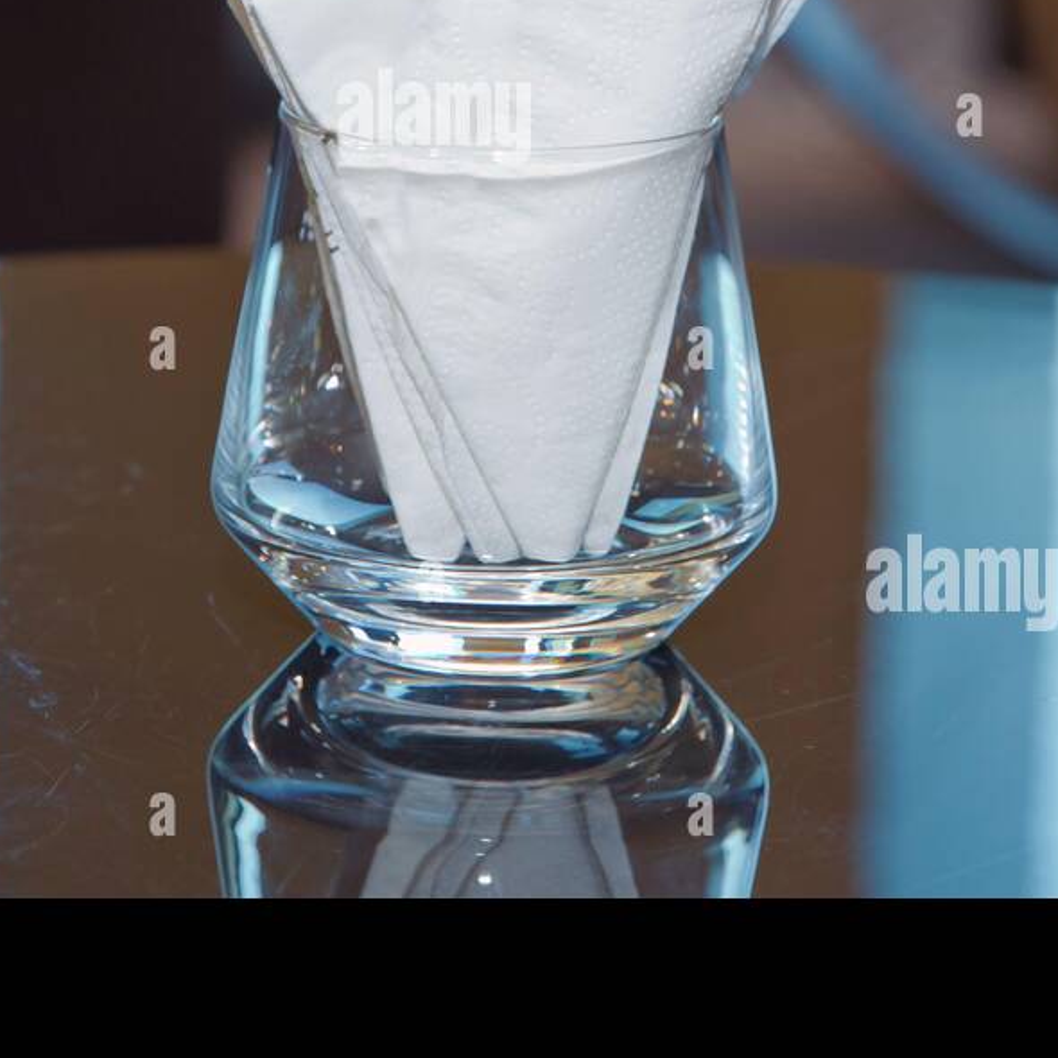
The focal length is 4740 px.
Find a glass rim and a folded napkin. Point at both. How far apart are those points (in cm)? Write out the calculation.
Glass rim: pixel (497, 151), depth ≈ 73.0 cm
Folded napkin: pixel (524, 4), depth ≈ 72.8 cm
Difference in the image plane ≈ 2.3 cm
Depth difference = 73.0 − 72.8 = 0.2 cm
Distance = √(difference in the image plane² + depth difference²) = √(2.3² + 0.2²) = 2.3 cm
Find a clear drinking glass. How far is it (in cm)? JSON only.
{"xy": [465, 599], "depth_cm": 75.0}
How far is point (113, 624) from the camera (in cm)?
81.2
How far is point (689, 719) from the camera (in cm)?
77.0
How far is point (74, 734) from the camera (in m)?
0.76
